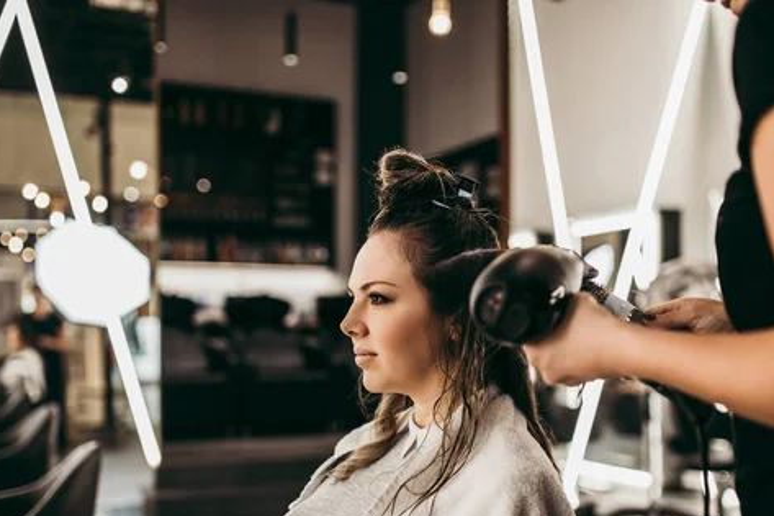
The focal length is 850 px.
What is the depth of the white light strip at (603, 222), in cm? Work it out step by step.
Edges: (570, 229), (635, 218)
Actual size ≈ 36.9 cm
Size in the image = √((635 - 570)² + (229 - 218)²) = 66 px
Depth = focal length × actual size / size in the image = 850 × 36.9 / 66 = 475.2 cm
